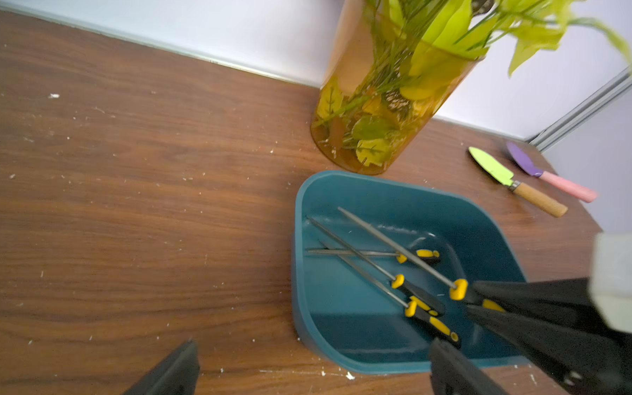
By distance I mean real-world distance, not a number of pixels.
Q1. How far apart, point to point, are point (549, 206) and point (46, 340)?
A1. about 68.9 centimetres

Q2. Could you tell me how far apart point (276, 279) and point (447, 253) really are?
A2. about 23.0 centimetres

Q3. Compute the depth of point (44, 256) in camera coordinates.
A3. about 18.1 centimetres

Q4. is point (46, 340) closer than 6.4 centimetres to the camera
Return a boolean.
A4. false

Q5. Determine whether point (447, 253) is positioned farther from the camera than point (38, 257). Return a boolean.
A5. true

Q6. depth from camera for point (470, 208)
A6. about 29.0 centimetres

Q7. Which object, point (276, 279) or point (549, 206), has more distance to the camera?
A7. point (549, 206)

